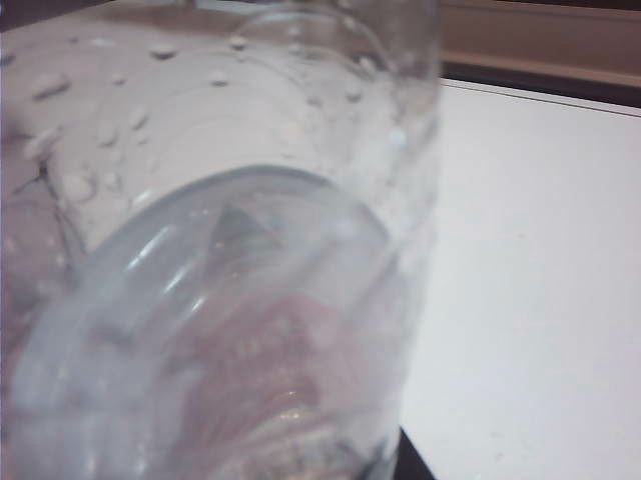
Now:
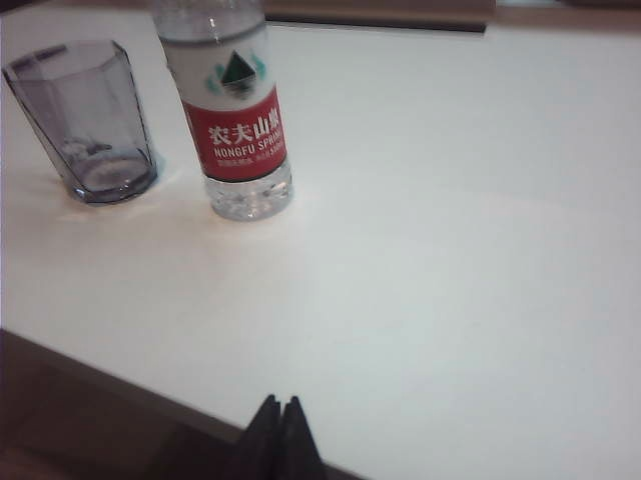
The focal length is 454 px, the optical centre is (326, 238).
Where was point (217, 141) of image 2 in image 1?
out of view
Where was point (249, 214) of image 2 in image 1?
out of view
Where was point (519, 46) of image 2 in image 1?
out of view
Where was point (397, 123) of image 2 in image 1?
[569, 298]
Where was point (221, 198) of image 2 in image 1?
out of view
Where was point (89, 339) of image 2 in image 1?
out of view
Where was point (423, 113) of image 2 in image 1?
[615, 280]
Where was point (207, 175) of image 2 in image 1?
out of view
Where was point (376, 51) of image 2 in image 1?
[502, 130]
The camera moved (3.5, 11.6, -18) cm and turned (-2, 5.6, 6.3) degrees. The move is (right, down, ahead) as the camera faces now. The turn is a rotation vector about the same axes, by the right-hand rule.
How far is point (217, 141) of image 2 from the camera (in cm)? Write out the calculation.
In image 1: out of view, so can't triangulate
Estimated depth: about 28.2 cm
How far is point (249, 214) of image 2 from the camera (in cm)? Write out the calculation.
In image 1: out of view, so can't triangulate
Estimated depth: about 32.1 cm
